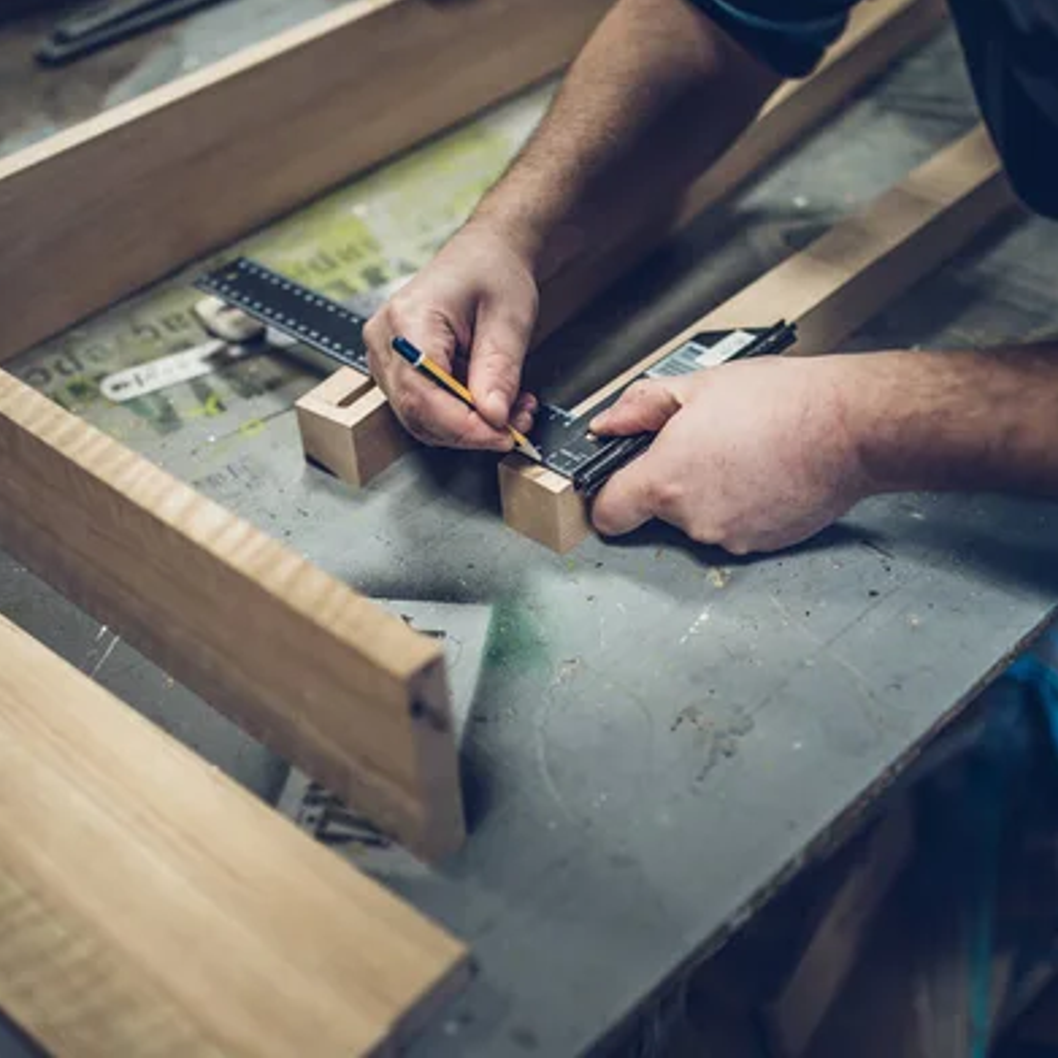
> What's the spatial distance between the yellow pencil located at column 455, row 388 and the wooden frame piece located at column 807, row 301? Use millimeters. Answer in JSON.
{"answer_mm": 196}
> Tell me how far it is between the long wooden plank located at column 161, row 569 and the black measuring tool located at column 550, row 420. Use millimeters. Answer in JSON.
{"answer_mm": 212}
> So how far away from us is the long wooden plank located at column 161, row 569 in this picture? Use millimeters. Answer in JSON.
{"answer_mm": 900}
> Is the yellow pencil at less than 2000 mm from the camera? Answer in JSON.
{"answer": true}
> Is the wooden frame piece located at column 807, row 301 less than 1700 mm out from the lens? Answer in JSON.
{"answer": true}
> the depth at the black measuring tool? Use millimeters. Answer in JSON.
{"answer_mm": 1015}
> Of the surface at column 775, row 304 and the surface at column 599, row 799, which has the smaller depth? Answer in JSON.
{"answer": "surface at column 599, row 799"}
